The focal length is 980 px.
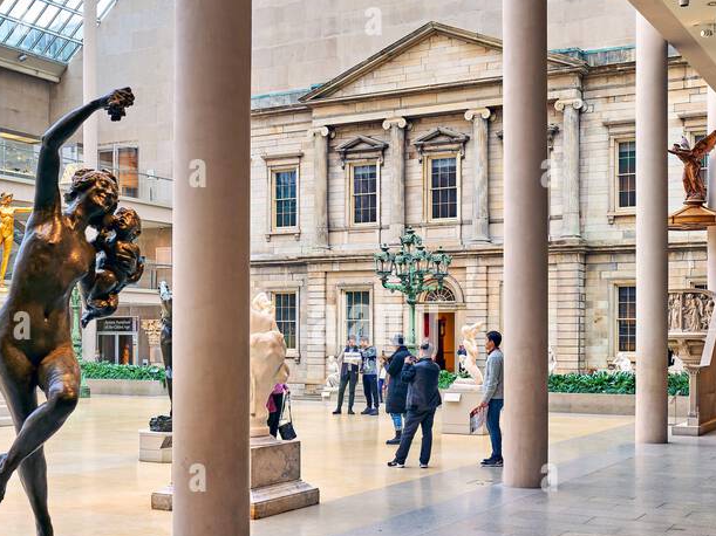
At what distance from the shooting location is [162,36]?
144 ft

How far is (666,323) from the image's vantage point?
15.9 meters

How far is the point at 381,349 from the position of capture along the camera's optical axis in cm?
3445

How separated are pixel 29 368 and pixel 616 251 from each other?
30.1 meters

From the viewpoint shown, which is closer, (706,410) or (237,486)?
(237,486)

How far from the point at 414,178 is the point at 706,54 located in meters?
21.0

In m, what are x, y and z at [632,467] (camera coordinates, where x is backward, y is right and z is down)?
(-12.22, 3.48, 2.53)

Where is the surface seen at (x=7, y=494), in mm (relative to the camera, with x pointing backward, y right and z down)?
(-10363, -3739, 2420)

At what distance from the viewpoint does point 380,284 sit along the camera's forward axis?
116 feet

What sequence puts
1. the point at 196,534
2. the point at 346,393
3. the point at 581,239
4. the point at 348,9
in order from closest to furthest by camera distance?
the point at 196,534 → the point at 346,393 → the point at 581,239 → the point at 348,9

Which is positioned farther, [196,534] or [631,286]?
[631,286]

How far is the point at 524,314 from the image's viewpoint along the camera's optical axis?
421 inches

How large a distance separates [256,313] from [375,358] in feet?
40.7

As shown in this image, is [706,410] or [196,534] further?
[706,410]

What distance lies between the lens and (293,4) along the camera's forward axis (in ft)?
136

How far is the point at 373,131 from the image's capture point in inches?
1447

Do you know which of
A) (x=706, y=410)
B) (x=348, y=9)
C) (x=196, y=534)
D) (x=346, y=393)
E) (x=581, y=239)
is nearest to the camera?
(x=196, y=534)

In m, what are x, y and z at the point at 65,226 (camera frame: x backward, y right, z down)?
(-3.85, -1.12, -0.15)

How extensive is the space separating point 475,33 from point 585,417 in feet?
58.2

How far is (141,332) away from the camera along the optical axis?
40.9 metres

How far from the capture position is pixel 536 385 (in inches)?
420

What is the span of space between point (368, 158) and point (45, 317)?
3320cm

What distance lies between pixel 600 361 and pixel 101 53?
27021mm
